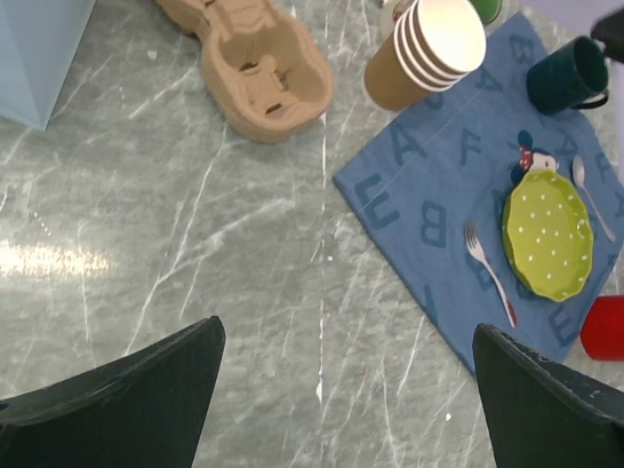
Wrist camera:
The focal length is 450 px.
Give the pixel coordinates of the dark teal mug.
Answer: (566, 74)
Find a two-hole pulp cup carrier. Give the pixel, then the depth in centimetres.
Answer: (252, 58), 43 centimetres
